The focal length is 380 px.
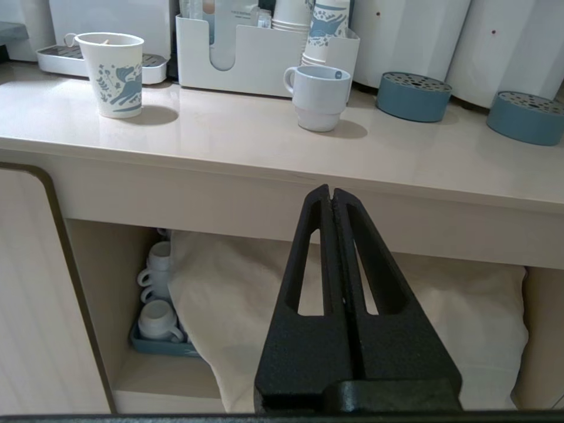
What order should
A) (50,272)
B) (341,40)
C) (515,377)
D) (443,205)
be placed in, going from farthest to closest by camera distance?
(515,377)
(341,40)
(50,272)
(443,205)

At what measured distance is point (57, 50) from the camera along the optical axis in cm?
63.7

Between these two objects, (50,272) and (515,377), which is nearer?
(50,272)

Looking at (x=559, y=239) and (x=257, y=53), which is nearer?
(x=559, y=239)

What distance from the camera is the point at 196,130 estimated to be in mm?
493

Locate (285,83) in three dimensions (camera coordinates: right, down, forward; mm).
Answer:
(5, -189, 566)

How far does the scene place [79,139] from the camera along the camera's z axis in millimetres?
436

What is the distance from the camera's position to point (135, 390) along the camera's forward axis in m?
0.718

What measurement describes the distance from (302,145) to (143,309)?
50.0cm

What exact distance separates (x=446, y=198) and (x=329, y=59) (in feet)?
0.999

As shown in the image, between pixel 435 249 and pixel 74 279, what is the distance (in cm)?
48.7

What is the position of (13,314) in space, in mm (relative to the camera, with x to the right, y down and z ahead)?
(-394, 152, 570)

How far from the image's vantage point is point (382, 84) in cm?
63.7

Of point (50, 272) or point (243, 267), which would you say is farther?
point (243, 267)

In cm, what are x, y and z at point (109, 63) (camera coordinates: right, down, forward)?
(-20.1, -17.3, 45.3)

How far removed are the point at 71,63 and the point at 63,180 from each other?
0.843 feet

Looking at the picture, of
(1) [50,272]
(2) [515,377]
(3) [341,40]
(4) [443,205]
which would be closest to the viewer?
(4) [443,205]

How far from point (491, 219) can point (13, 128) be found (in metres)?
0.568

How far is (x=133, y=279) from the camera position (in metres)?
0.755

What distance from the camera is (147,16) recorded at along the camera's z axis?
643 mm

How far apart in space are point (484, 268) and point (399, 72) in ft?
1.387

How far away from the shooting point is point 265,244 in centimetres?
76.9

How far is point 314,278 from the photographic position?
0.678 meters
